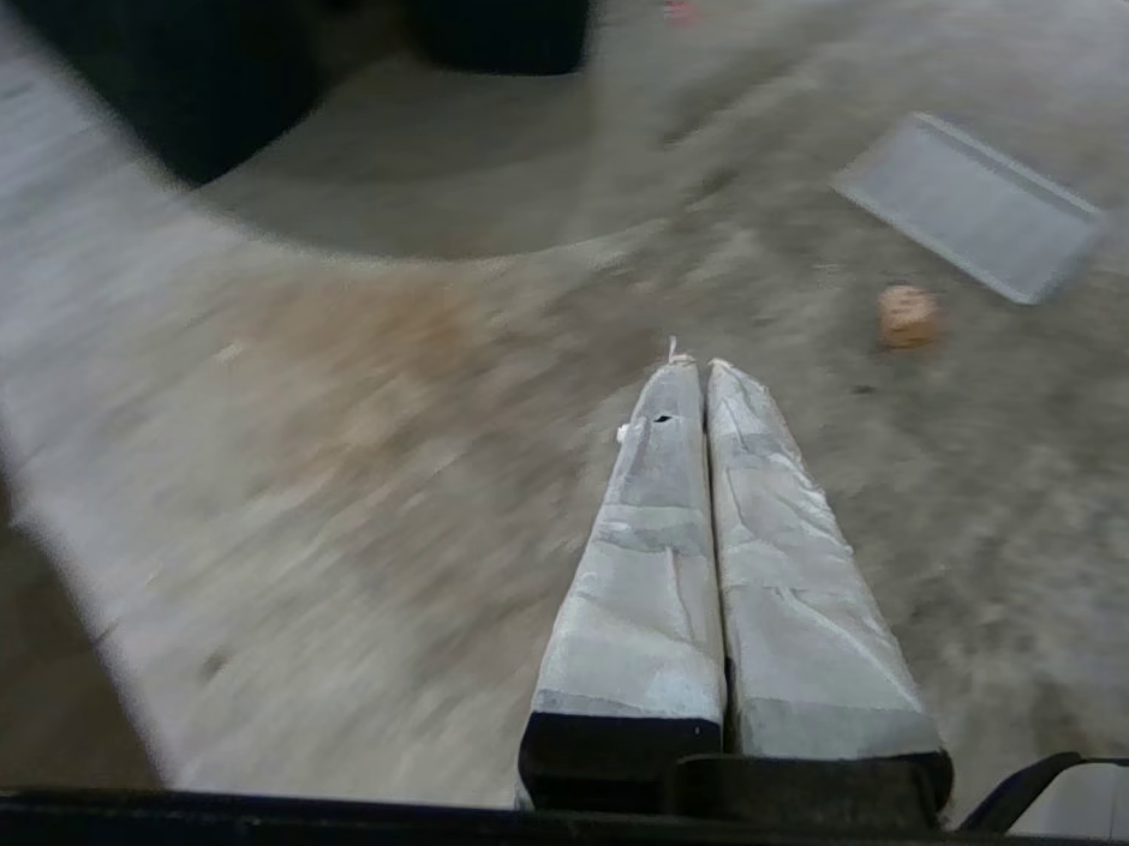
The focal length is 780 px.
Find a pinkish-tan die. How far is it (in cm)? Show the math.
Pixel: (906, 304)
Opposite edges: (908, 286), (908, 347)
Size in pixels = 347 - 286 = 61 px
Physical size ≈ 6.5 cm
Distance = focal length × physical size / size in pixels = 780 × 6.5 / 61 = 83.1 cm
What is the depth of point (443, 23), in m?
1.011
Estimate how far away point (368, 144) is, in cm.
101.6
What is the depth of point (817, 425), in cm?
80.6
